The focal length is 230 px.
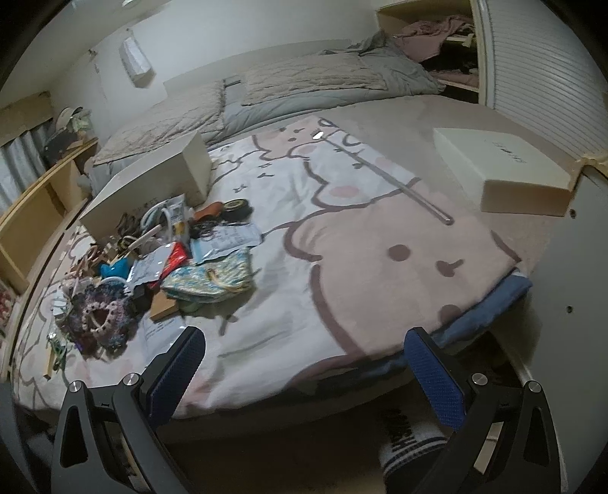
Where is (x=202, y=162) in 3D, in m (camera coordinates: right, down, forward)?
(-0.243, -0.235, 0.479)

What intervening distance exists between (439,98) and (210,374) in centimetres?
126.7

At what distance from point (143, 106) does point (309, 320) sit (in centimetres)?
154.2

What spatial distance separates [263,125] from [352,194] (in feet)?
2.513

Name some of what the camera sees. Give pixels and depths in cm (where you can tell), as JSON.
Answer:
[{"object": "bed", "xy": [380, 274], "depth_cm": 21.2}, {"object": "white box", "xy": [505, 171]}]

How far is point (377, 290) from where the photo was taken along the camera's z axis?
0.199 metres

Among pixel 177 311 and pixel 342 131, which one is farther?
pixel 342 131

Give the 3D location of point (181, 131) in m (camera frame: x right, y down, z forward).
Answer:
(-0.543, -0.567, 0.800)

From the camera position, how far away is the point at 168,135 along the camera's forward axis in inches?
31.23

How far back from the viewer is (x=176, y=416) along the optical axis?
0.149 m

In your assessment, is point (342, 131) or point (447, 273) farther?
point (342, 131)

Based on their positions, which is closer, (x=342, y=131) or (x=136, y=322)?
(x=136, y=322)

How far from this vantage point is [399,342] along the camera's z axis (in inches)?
6.42

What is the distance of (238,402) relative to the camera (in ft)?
0.507

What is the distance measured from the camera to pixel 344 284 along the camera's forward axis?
214 mm

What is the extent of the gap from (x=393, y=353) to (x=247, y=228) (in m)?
0.248

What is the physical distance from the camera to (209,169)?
1.742 feet

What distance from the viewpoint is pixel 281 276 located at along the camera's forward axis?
24.2 cm
